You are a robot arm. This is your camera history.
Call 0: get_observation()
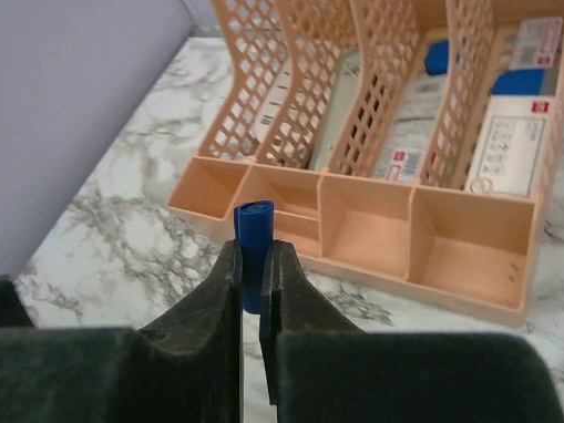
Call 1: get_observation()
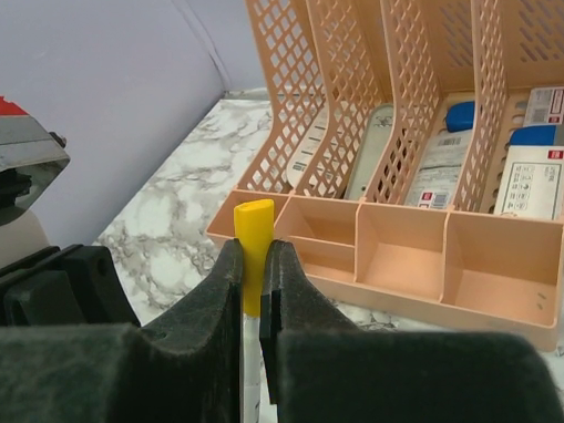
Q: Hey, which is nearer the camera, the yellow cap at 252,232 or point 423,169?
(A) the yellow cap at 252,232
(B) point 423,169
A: (A) the yellow cap at 252,232
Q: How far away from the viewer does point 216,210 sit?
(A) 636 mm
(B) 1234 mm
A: (A) 636 mm
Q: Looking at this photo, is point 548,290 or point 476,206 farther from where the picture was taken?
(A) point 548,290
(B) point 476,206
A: (B) point 476,206
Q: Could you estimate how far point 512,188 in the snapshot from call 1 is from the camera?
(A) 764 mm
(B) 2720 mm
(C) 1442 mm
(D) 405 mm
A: (D) 405 mm
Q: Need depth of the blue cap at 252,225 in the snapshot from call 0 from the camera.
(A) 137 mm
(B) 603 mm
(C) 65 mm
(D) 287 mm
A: (A) 137 mm
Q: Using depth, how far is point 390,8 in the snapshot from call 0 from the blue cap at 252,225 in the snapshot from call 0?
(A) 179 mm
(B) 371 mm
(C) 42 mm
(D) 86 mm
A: (B) 371 mm
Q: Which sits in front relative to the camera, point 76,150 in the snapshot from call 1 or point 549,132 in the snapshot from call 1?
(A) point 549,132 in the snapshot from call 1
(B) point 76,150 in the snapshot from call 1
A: (A) point 549,132 in the snapshot from call 1
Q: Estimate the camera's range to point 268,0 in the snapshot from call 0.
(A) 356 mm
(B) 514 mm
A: (B) 514 mm
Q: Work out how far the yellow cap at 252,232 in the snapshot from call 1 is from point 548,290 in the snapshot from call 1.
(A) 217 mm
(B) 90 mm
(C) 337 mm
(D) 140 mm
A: (C) 337 mm
